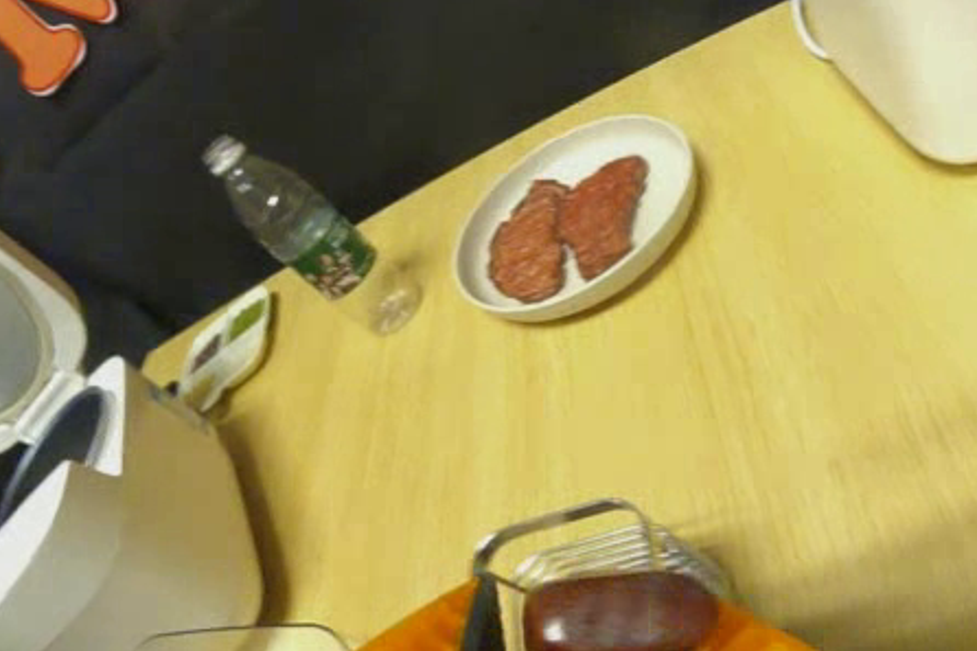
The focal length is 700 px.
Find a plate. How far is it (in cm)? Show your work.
Location: (616, 136)
Edges: (466, 295), (689, 146)
Span in the image = √((689 − 466)² + (295 − 146)²) = 268 px
Physical span ≈ 21.2 cm
Distance = focal length × physical span ÷ span in the image = 700 × 21.2 ÷ 268 = 55.4 cm
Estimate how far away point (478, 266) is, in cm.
55.6
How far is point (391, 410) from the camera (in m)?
0.520
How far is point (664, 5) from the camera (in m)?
0.663
